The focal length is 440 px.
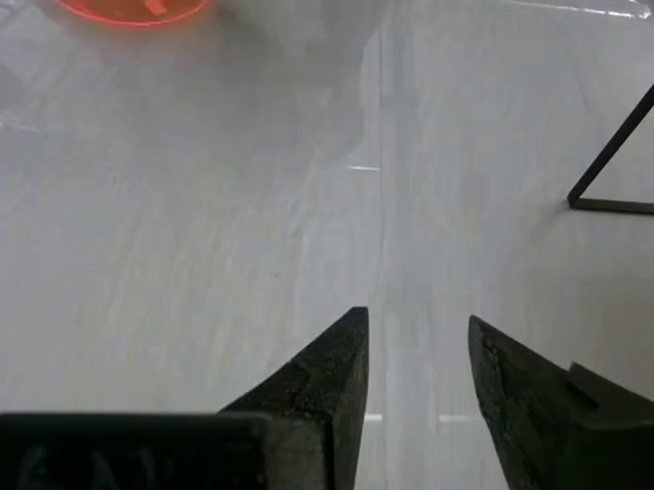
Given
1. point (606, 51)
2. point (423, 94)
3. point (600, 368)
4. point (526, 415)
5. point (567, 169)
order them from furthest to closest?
point (606, 51), point (423, 94), point (567, 169), point (600, 368), point (526, 415)

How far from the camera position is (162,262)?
0.938ft

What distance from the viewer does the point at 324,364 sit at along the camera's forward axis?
0.075m

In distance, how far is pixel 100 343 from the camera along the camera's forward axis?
0.258 metres

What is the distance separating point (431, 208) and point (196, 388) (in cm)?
19.4

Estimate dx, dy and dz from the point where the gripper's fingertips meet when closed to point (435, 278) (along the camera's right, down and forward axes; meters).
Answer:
(0.051, 0.003, 0.184)

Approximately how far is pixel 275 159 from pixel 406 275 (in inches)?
5.12

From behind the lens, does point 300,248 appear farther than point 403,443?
Yes

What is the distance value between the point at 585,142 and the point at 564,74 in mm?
93

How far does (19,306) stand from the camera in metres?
0.266

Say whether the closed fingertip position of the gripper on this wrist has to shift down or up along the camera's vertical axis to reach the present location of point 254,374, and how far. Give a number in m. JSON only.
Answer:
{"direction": "down", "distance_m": 0.053}

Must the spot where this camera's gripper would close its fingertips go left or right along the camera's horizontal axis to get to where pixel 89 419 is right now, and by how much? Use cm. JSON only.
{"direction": "left", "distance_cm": 4.2}

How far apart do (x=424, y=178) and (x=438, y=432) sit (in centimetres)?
18.2

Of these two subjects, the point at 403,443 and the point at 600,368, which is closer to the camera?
the point at 403,443

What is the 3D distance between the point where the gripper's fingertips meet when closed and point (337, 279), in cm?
18.0

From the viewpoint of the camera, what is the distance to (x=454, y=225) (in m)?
0.315

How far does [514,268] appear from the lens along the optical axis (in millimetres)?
299

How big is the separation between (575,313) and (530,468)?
254 mm

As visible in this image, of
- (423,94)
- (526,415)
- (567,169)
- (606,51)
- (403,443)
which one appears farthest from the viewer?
(606,51)

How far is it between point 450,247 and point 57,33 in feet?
1.196

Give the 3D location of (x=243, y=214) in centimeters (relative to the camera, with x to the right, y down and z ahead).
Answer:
(-5.6, -2.1, 30.8)

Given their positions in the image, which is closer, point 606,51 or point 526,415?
point 526,415

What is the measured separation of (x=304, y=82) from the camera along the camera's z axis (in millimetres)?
382

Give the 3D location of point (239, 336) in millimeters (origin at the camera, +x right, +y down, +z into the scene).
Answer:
(-50, 53, 264)

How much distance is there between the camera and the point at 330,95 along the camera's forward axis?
375 mm

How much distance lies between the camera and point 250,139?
1.128 feet

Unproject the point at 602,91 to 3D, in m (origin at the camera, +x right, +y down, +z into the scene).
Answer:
(0.270, -0.150, 0.408)
